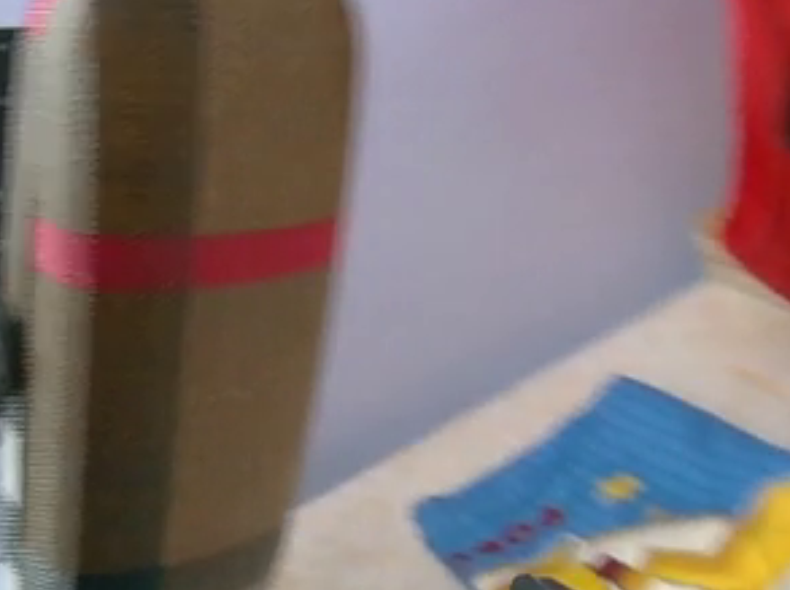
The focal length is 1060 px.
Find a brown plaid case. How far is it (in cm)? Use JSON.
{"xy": [181, 122], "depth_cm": 17.0}
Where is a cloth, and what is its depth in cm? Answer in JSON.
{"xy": [702, 532], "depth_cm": 57.7}
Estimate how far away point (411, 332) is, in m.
0.870
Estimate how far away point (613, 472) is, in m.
0.668
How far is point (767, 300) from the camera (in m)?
0.770
